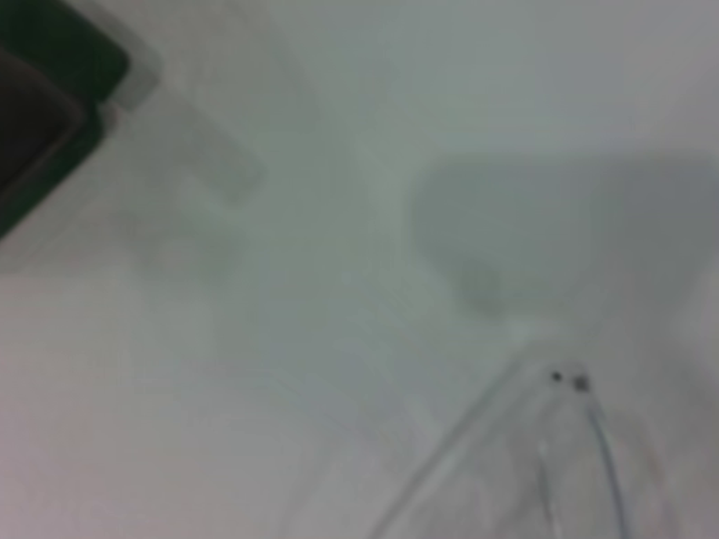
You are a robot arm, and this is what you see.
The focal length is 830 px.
What's the distance from my viewpoint to the spot at x=94, y=289? Use a full sentence.
In this image, the depth of the spot at x=94, y=289 is roughly 25.3 cm.
I wonder if the spot at x=25, y=528 is further away from the camera than the spot at x=646, y=64. Return a boolean.
false
For this image, determine the depth of the spot at x=476, y=499. Use a full sentence.
The spot at x=476, y=499 lies at roughly 24.7 cm from the camera.
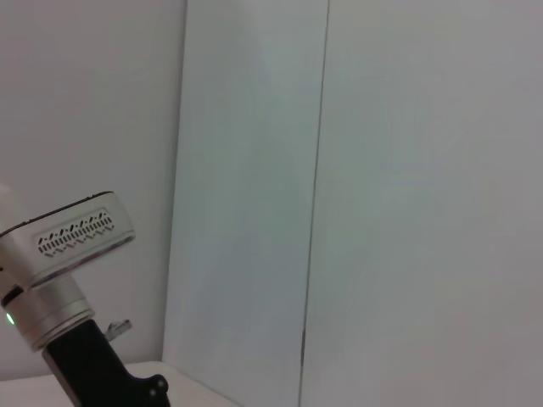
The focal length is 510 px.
What's the distance from my viewpoint to the spot at x=259, y=282? Use a full sentence.
In this image, the depth of the spot at x=259, y=282 is roughly 81.3 cm.
I wonder if the spot at x=452, y=85 is further away from the camera than the spot at x=324, y=36. Return a boolean.
false
For this image, determine the depth of the spot at x=322, y=58. Use a full sentence.
The spot at x=322, y=58 lies at roughly 71.3 cm from the camera.
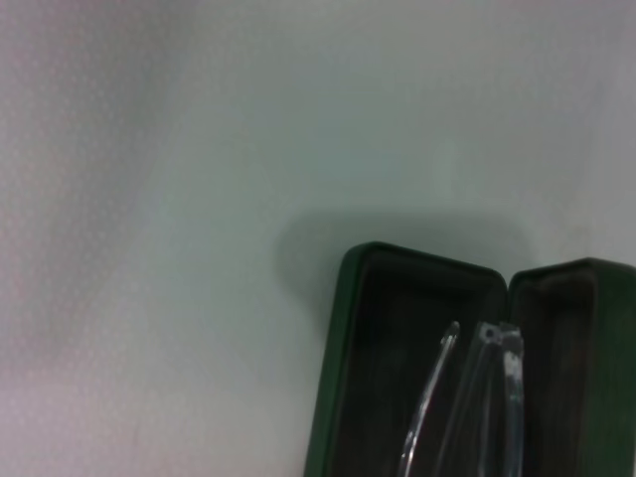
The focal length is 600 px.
What's the distance from my viewpoint to the spot at x=283, y=377? Use a full sentence.
In this image, the depth of the spot at x=283, y=377 is roughly 20.8 cm.
I wonder if the spot at x=191, y=79 is further away from the camera than the spot at x=562, y=110. Return a boolean.
false
For this image, determine the depth of the spot at x=348, y=352. Use a full sentence.
The spot at x=348, y=352 lies at roughly 20.6 cm from the camera.
